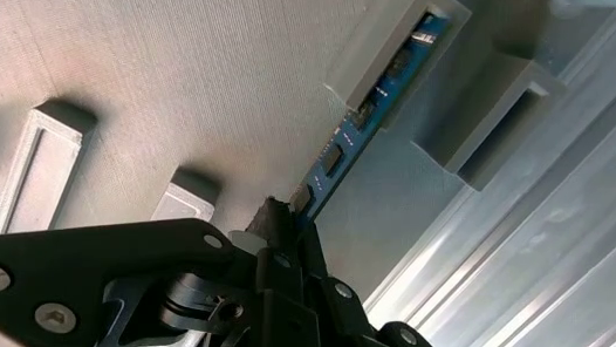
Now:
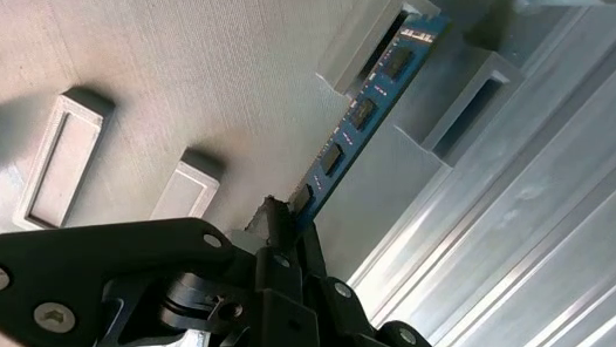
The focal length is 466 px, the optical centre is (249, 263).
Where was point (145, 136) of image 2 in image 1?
[132, 153]
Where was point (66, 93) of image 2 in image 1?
[40, 107]
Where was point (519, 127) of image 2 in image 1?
[551, 143]
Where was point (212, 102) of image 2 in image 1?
[206, 116]
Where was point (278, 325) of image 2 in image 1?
on the gripper
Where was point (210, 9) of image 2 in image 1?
[203, 11]
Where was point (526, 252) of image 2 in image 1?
[553, 279]
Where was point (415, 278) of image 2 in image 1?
[430, 306]
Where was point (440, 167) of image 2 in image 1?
[463, 187]
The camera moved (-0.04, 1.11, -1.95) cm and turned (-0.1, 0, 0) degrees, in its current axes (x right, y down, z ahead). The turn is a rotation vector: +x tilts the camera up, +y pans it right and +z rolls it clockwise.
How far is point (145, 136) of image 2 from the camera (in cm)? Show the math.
Match in image 1: (132, 153)
Lens distortion: small
Corrected for the turn = (132, 153) rotated by (0.1, 0, 0) degrees = (132, 152)
Shift in y = 152 − 136 = 16 px
Pixels from centre = 152 − 263 = -111 px
Depth = (focal length × move down − pixels from centre × move ahead) / shift = (466 × 1.11 − (-111) × (-1.95)) / 16 = (517.26 − 216.45) / 16 = 300.81 / 16 = 18.8 cm
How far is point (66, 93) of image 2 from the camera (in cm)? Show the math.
Match in image 1: (40, 107)
Lens distortion: small
Corrected for the turn = (40, 107) rotated by (0.1, 0, 0) degrees = (40, 106)
Shift in x = 40 − 66 = -26 px
Pixels from centre = 40 − 249 = -209 px
Depth = (focal length × move right − pixels from centre × move ahead) / shift = (466 × (-0.04) − (-209) × (-1.95)) / (-26) = (-18.64 − 407.55) / (-26) = -426.19 / (-26) = 16.4 cm
